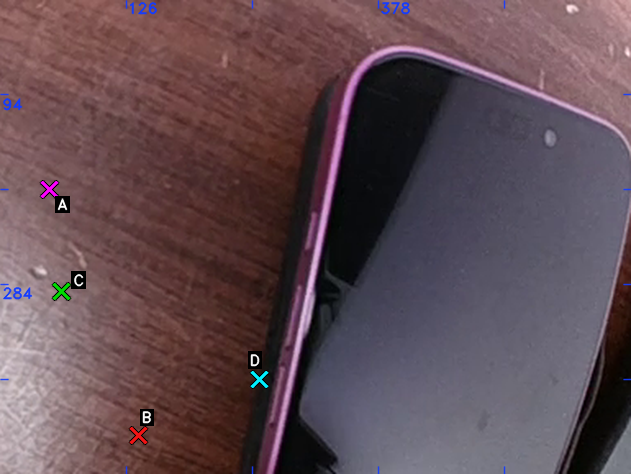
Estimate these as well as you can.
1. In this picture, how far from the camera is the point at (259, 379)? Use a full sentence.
Judging by eye, the point at (259, 379) is 4.2 inches from the camera.
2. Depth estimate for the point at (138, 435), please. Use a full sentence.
The z-distance from the camera to the point at (138, 435) is 4.1 inches.
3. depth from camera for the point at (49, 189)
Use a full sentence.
Seen from the camera, the point at (49, 189) lies at a depth of 3.8 inches.
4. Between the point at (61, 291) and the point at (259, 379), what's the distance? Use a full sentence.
The distance from the point at (61, 291) to the point at (259, 379) is 1.7 inches.
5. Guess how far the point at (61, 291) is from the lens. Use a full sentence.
In camera coordinates, the point at (61, 291) has a depth of 3.8 inches.
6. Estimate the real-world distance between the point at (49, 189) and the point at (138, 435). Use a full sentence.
The vector from the point at (49, 189) to the point at (138, 435) has a length of 2.0 inches.
